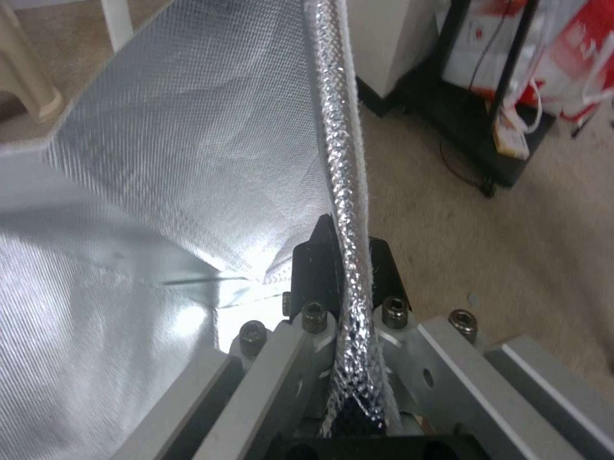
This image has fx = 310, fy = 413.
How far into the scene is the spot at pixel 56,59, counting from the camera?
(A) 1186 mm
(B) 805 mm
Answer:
(B) 805 mm
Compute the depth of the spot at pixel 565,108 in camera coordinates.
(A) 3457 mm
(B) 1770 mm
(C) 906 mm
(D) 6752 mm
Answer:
(C) 906 mm
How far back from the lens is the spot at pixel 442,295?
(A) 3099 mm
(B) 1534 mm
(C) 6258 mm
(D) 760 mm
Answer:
(D) 760 mm
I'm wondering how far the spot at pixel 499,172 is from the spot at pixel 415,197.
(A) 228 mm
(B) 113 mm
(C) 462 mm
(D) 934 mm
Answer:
(A) 228 mm
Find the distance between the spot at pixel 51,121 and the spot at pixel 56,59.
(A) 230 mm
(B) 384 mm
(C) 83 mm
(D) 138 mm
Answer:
(D) 138 mm
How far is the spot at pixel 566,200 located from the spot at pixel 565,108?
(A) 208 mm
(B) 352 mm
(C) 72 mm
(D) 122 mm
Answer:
(A) 208 mm
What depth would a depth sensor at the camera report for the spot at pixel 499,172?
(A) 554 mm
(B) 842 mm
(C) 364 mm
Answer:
(B) 842 mm
